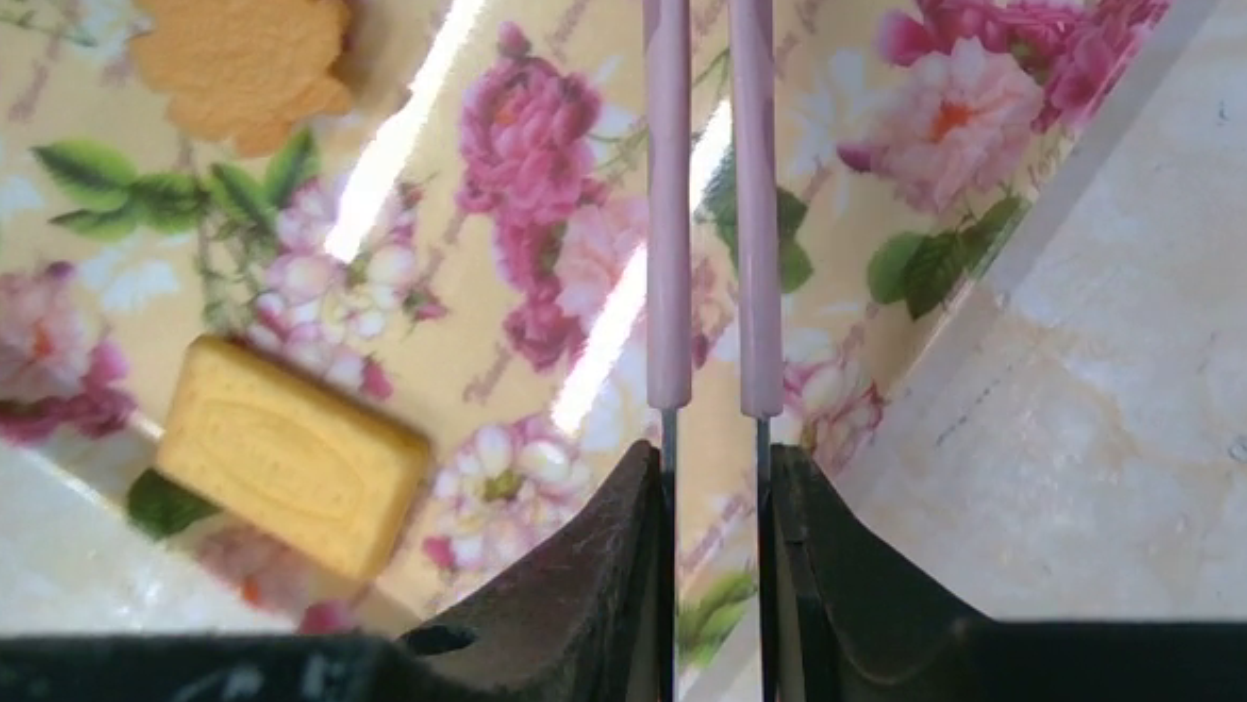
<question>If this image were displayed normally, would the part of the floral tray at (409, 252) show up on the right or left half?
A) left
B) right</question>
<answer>A) left</answer>
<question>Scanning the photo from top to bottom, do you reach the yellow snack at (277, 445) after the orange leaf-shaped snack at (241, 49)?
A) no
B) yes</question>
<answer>B) yes</answer>
